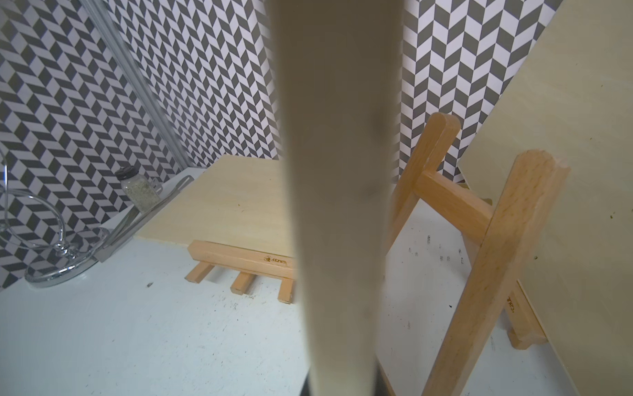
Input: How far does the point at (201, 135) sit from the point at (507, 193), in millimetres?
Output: 764 millimetres
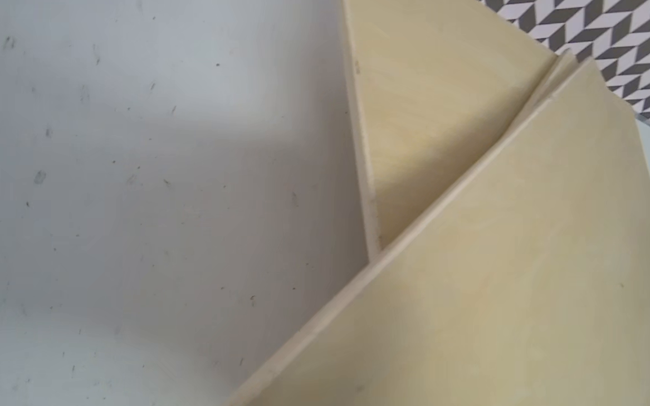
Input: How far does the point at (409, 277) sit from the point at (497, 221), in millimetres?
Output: 65 millimetres
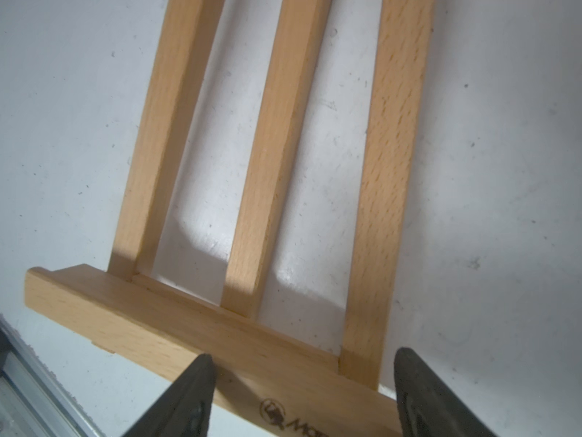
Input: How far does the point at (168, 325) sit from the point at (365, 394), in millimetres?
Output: 86 millimetres
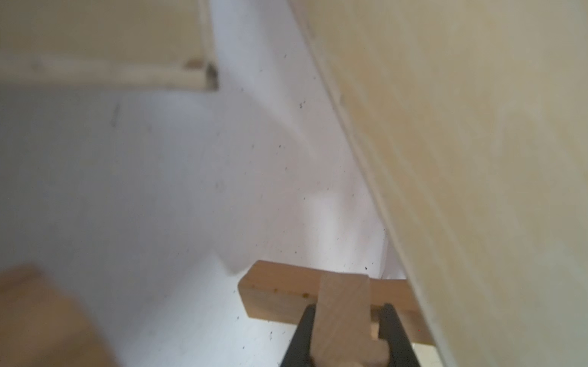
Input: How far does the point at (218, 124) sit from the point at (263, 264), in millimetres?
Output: 58 millimetres
